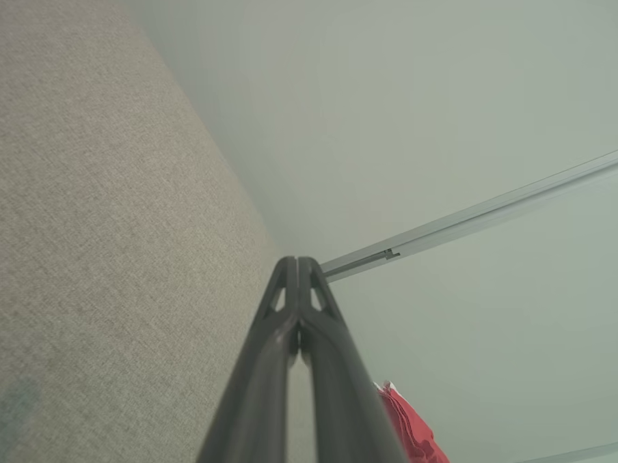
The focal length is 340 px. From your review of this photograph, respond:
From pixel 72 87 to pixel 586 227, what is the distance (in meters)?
0.846

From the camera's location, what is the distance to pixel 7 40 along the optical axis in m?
0.170

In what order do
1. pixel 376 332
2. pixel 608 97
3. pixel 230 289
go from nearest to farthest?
pixel 230 289 → pixel 608 97 → pixel 376 332

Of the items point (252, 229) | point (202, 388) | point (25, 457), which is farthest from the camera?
point (252, 229)

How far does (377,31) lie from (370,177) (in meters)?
0.273

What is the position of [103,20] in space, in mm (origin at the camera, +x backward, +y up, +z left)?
(-258, 170, 165)

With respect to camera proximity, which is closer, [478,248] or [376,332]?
[478,248]

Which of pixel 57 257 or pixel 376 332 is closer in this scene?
pixel 57 257

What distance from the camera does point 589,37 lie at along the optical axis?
519mm

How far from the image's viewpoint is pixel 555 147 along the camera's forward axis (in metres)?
0.608

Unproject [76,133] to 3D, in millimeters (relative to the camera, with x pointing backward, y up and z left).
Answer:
(-190, 57, 135)

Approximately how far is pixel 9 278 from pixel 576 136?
779 mm

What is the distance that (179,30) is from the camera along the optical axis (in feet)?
1.977

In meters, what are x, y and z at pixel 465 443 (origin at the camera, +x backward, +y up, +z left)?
(-1.136, -0.705, -0.518)

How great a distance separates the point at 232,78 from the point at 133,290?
22.49 inches

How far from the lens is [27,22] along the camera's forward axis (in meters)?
0.186

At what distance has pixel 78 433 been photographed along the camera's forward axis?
0.462ft

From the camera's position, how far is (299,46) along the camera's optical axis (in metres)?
0.587

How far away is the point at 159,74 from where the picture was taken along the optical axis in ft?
0.990

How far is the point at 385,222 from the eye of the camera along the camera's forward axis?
0.769 meters

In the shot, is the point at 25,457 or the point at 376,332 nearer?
the point at 25,457

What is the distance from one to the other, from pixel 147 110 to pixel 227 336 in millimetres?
184

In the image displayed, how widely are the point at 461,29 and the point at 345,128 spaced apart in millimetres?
254
